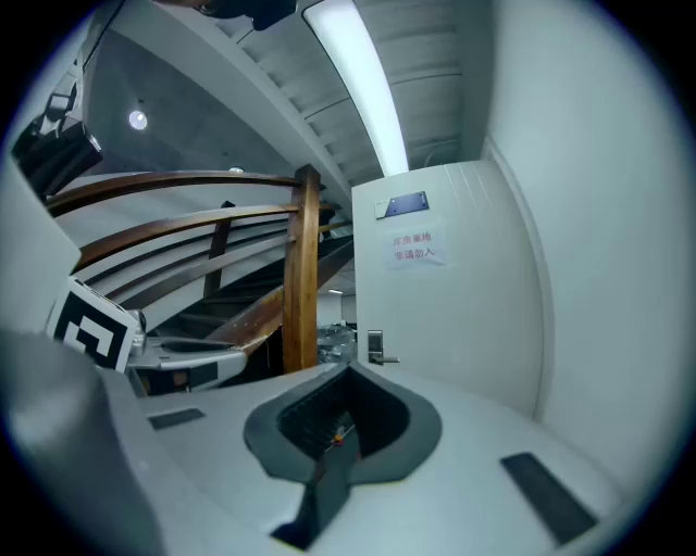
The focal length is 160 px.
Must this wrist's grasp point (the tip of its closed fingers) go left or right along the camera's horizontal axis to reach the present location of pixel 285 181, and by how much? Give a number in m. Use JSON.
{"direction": "left", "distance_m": 0.392}

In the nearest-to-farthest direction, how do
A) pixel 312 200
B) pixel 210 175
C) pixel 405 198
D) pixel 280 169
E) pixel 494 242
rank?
pixel 210 175 → pixel 494 242 → pixel 405 198 → pixel 312 200 → pixel 280 169

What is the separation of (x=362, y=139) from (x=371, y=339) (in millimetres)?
1461

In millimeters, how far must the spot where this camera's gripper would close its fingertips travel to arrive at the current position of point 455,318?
694

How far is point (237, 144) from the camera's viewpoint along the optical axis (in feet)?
3.913

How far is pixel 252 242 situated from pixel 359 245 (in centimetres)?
185.1

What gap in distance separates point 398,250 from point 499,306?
52.1 cm

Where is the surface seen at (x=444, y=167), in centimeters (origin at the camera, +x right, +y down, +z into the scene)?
(52.2, -61.4, 72.8)

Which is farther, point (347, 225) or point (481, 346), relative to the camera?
point (347, 225)

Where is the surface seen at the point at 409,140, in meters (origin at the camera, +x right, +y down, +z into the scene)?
(0.487, -1.126, 1.055)

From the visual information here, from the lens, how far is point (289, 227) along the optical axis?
3.316 ft

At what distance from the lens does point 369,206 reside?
880mm

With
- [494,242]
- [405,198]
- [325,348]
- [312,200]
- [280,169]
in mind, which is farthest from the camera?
[280,169]

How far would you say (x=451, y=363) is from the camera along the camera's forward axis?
23.09 inches

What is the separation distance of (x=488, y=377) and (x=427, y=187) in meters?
0.951

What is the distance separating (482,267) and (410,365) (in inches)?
21.02

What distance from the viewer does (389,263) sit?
778mm

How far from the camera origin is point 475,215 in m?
0.636

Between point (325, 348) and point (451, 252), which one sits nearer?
point (451, 252)

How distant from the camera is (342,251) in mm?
1783

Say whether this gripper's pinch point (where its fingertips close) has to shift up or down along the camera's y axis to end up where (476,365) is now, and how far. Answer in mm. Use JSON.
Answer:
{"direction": "down", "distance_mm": 310}

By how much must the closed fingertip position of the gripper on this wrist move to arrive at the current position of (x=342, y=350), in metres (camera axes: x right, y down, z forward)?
(-0.059, 0.585, 1.292)

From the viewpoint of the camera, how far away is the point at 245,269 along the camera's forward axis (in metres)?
1.909

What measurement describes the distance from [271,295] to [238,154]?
167.5 cm

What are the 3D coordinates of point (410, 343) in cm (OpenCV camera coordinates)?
(27.1, 28.8, 67.6)

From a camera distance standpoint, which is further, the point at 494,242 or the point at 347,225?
the point at 347,225

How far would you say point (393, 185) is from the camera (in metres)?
0.840
